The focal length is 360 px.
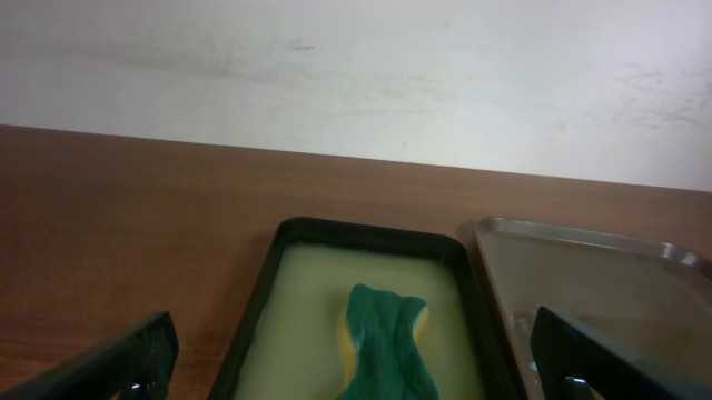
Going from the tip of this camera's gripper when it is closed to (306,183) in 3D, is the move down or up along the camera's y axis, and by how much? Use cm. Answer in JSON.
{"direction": "up", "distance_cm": 5.9}

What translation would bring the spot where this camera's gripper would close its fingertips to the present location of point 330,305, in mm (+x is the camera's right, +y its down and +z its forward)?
(-23, 59, 226)

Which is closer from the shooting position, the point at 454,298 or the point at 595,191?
the point at 454,298

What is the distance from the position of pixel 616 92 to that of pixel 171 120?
2.436 ft

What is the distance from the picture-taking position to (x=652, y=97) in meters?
0.607

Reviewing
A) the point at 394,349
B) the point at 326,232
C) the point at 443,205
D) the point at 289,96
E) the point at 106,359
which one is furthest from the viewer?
the point at 289,96

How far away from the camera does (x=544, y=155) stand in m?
0.652

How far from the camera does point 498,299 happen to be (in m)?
0.358

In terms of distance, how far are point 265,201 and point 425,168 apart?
29.3cm

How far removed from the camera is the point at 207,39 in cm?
53.4

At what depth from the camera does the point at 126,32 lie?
52.5cm

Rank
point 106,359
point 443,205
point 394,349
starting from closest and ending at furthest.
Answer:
point 106,359 → point 394,349 → point 443,205

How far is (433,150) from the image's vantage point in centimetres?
63.6

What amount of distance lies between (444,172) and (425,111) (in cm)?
10.9

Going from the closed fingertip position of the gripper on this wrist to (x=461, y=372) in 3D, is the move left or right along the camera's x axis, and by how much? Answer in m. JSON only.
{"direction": "right", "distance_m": 0.080}

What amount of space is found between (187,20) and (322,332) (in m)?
0.487

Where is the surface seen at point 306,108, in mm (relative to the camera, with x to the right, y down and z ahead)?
(-83, -152, 591)

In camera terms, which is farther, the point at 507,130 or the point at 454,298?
the point at 507,130

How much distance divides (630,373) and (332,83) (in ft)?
1.842

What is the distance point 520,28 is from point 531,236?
1.041 ft

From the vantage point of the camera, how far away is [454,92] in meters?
0.588

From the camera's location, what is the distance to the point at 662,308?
1.247ft

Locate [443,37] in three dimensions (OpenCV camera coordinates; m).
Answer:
(0.130, -0.249, 0.547)

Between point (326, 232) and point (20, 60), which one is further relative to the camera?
point (20, 60)

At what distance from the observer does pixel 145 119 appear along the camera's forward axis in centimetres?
58.8

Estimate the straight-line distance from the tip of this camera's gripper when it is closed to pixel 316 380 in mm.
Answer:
189

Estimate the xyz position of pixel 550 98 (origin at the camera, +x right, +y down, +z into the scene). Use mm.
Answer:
(322, -172, 600)
